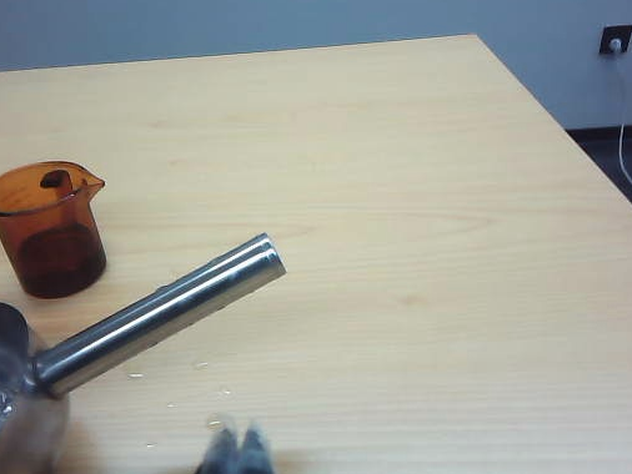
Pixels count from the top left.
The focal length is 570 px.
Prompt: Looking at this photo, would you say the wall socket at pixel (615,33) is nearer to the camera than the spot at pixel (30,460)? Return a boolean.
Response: false

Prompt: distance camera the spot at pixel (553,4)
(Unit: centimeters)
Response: 168.8 cm

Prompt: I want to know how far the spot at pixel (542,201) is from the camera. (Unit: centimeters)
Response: 37.9 cm

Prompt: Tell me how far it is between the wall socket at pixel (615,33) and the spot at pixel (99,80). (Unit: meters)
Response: 1.679 m

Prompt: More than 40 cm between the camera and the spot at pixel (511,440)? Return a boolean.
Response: false

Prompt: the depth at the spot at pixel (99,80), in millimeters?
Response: 623 mm

